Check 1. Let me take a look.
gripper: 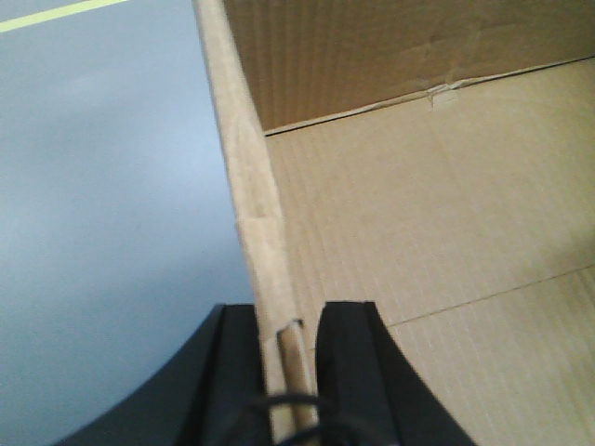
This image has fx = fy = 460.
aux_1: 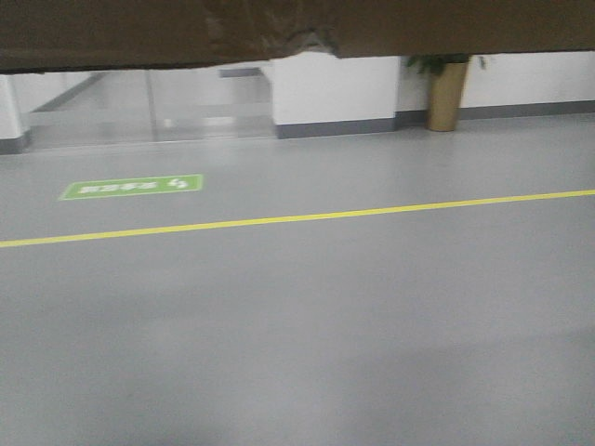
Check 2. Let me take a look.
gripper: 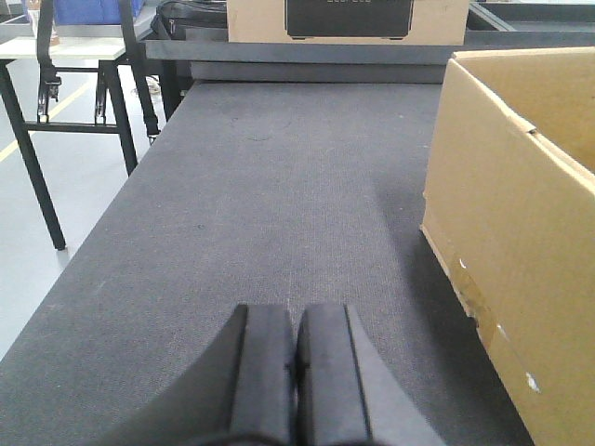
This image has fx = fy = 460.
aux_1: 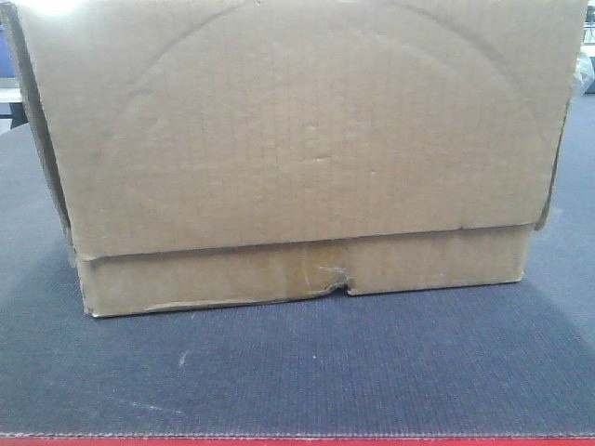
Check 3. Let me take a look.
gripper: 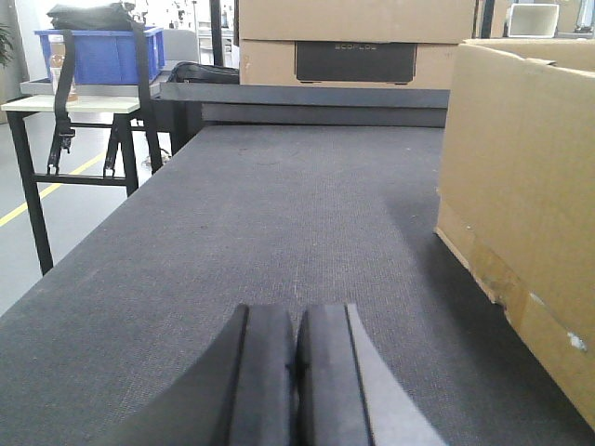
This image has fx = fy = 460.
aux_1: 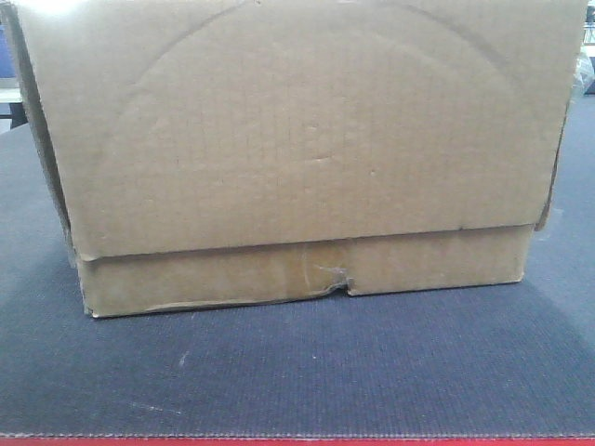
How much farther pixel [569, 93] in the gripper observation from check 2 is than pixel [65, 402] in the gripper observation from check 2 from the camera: 11.7 cm.
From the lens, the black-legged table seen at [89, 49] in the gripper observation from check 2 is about 139.8 cm away.
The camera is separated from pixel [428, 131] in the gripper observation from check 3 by 95.1 cm.
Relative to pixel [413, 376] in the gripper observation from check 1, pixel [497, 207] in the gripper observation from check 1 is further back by 22.5 cm.
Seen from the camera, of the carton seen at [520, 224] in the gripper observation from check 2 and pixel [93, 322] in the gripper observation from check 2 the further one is pixel [93, 322] in the gripper observation from check 2.
